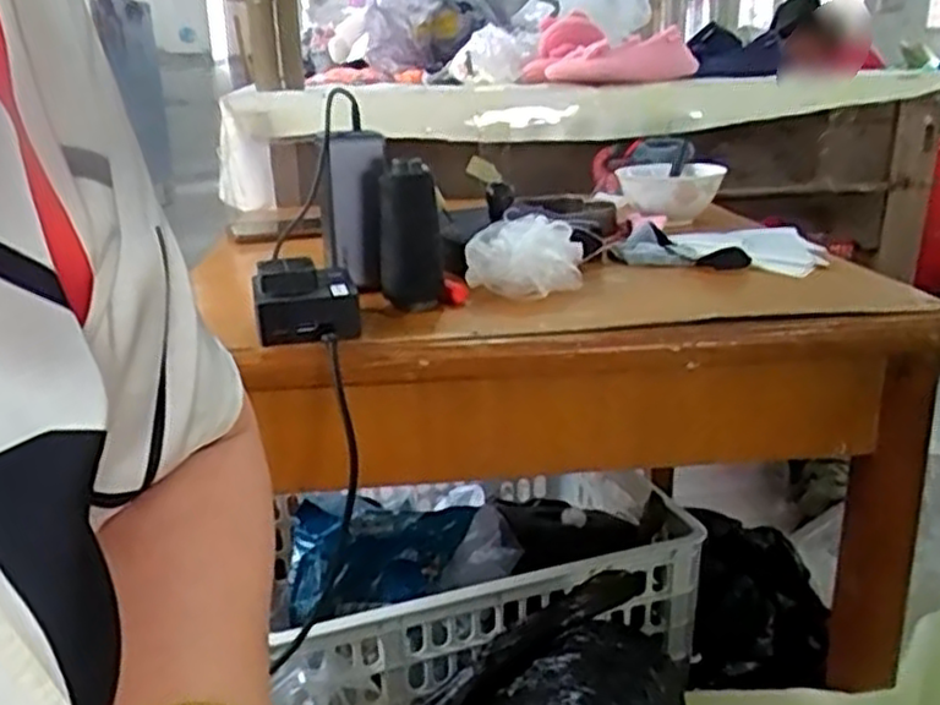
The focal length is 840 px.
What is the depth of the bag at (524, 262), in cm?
69.2
